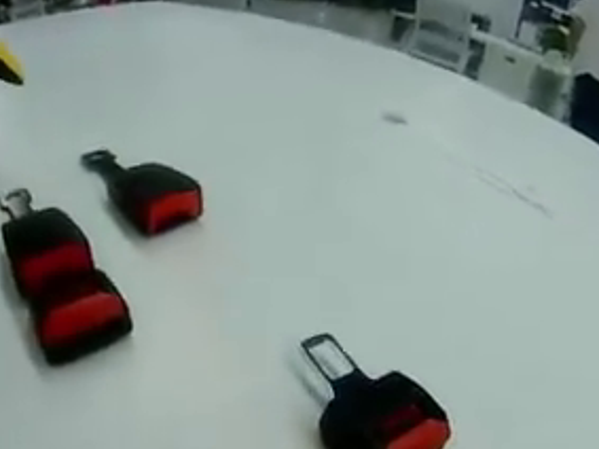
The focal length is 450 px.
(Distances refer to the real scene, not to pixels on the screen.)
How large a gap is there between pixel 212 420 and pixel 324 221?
0.219 metres

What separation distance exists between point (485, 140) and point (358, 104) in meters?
0.217

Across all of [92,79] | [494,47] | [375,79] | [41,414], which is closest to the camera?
[41,414]

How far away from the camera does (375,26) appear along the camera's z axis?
4069mm

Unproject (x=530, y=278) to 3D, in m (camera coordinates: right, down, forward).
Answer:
(0.221, 0.040, 0.385)

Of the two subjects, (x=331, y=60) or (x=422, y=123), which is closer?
(x=422, y=123)

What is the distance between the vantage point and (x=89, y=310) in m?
0.211

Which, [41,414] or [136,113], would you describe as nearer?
[41,414]

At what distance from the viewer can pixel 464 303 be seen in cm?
32.8

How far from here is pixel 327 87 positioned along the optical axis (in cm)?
70.3

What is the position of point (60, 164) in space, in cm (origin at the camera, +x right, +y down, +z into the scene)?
(-22.8, -6.8, 39.2)

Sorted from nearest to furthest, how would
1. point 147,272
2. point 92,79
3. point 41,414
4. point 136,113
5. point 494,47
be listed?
point 41,414 → point 147,272 → point 136,113 → point 92,79 → point 494,47

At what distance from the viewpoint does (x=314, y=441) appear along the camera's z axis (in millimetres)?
203

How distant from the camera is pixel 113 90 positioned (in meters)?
0.569

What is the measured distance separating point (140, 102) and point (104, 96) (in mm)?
60

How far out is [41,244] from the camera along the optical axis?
237mm

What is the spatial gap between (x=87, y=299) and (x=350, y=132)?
427 mm

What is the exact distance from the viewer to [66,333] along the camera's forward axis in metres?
0.202

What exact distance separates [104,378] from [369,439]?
13.9cm

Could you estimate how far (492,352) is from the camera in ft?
0.942

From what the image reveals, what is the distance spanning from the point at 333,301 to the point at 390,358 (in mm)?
57

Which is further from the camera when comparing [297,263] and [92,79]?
[92,79]

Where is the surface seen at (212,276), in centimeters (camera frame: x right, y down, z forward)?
(-5.9, 3.5, 29.9)
